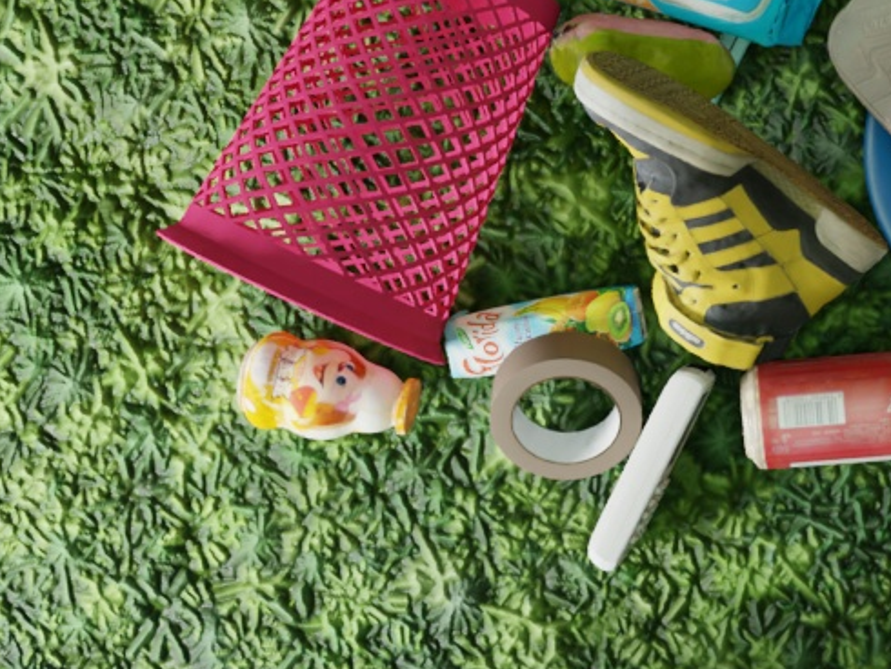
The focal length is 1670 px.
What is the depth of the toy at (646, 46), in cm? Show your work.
Edges: (550, 44), (735, 64)
Actual span across the view ≈ 11.3 cm
Span in pixels = √((735 - 550)² + (64 - 44)²) = 186 px
Distance from the camera = focal length × actual span / span in pixels = 1670 × 11.3 / 186 = 101.5 cm
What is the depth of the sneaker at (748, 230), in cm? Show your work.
Edges: (578, 64), (854, 282)
Actual span across the view ≈ 20.8 cm
Span in pixels = √((854 - 578)² + (282 - 64)²) = 352 px
Distance from the camera = focal length × actual span / span in pixels = 1670 × 20.8 / 352 = 98.7 cm
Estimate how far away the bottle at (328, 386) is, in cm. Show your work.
Edges: (238, 374), (418, 407)
Actual span across the view ≈ 11.5 cm
Span in pixels = √((418 - 238)² + (407 - 374)²) = 183 px
Distance from the camera = focal length × actual span / span in pixels = 1670 × 11.5 / 183 = 104.9 cm
